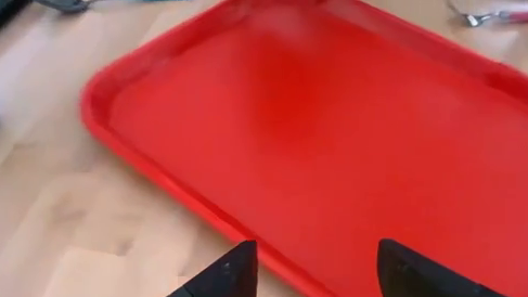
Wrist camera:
[request] gripper needs to line up with the red tray seen at (338, 134). which way should it move sideways, left or right?
[reply] Right.
[request] Moving 0.1 metres along the pointing direction, do the gripper's fingertips overshoot the red tray seen at (338, 134)? Answer yes or no.
[reply] No.
